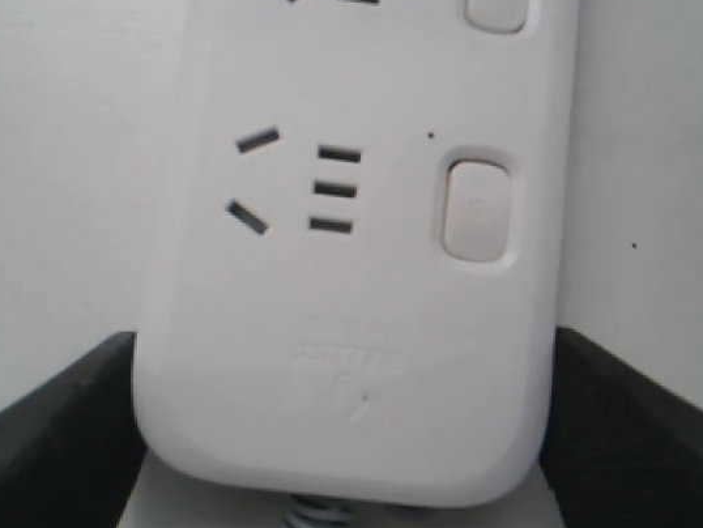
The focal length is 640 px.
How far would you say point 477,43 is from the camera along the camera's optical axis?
0.375 ft

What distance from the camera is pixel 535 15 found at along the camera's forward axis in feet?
0.38

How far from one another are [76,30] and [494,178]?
0.315 feet

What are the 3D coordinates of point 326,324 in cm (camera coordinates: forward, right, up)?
(10.6, -0.4, -1.0)

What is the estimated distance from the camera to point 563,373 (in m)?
0.11

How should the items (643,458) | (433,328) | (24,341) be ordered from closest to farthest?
1. (643,458)
2. (433,328)
3. (24,341)

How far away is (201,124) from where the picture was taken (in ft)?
0.35

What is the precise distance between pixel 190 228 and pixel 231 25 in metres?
0.04

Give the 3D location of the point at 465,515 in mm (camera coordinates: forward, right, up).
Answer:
(141, 24, -53)

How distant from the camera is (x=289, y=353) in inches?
4.12

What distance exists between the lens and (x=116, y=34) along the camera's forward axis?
0.457ft

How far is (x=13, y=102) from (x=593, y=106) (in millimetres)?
130

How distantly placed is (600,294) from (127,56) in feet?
0.39

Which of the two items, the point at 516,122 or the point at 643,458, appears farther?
the point at 516,122

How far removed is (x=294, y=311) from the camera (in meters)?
0.10

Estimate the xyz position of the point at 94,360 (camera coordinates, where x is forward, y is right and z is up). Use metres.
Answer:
(0.106, -0.042, -0.016)

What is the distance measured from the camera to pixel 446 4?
114mm

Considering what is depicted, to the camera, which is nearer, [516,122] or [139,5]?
[516,122]

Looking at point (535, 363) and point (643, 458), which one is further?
point (535, 363)

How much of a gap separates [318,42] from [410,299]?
4.7cm

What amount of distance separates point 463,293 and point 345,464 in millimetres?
33

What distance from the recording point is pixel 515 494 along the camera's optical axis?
142 millimetres

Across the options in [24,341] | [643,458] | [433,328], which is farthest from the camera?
[24,341]
